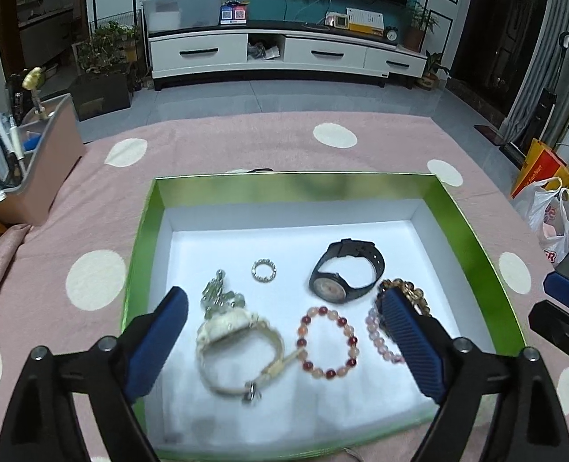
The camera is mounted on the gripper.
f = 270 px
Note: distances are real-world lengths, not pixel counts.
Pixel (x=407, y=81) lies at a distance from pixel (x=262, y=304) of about 231 cm.
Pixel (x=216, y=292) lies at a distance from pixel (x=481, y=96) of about 283 cm.
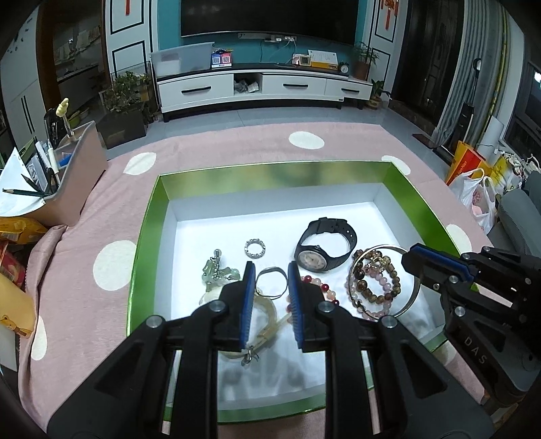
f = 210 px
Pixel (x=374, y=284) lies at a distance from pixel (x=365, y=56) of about 242 cm.
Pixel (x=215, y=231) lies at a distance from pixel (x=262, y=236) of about 5 cm.
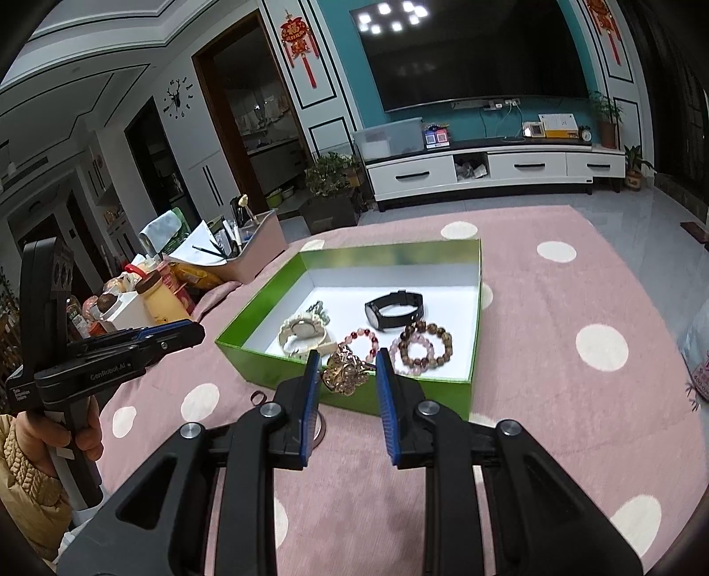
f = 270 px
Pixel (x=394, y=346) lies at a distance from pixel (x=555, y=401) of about 18 cm.
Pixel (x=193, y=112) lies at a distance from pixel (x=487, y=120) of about 274 cm.
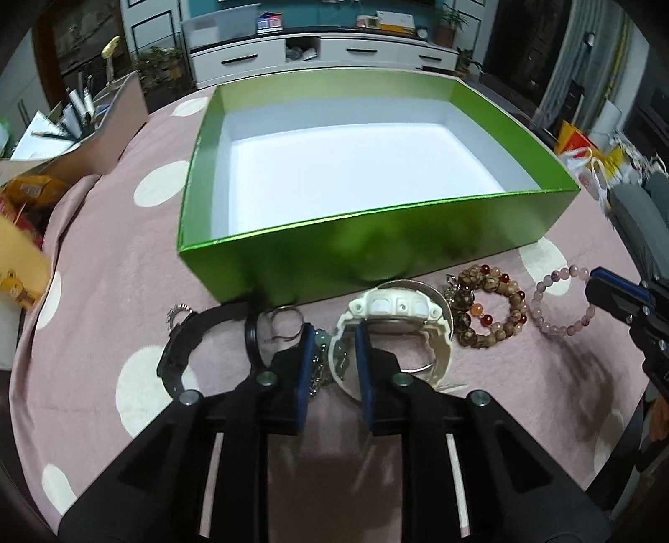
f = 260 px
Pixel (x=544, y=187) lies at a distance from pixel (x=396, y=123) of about 19 cm.
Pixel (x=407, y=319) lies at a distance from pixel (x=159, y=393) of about 15 cm.
